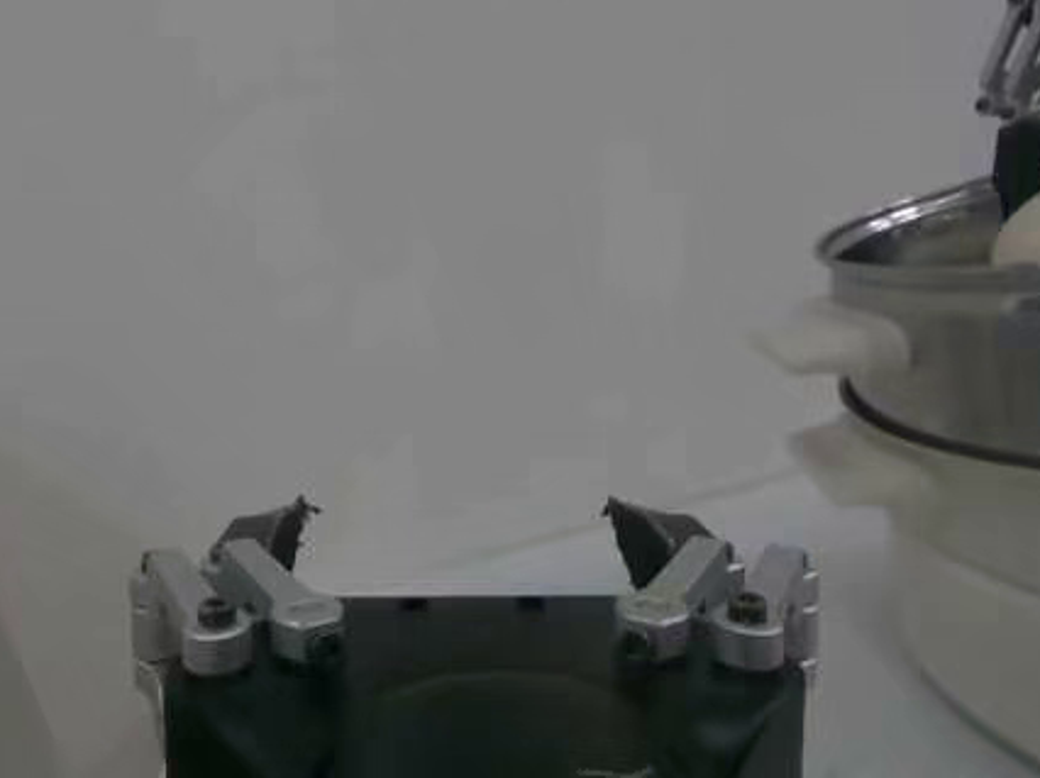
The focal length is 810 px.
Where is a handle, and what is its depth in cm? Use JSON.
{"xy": [833, 340], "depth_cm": 34.3}
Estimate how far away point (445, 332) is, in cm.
66.6
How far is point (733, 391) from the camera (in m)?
0.672
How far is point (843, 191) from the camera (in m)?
0.642
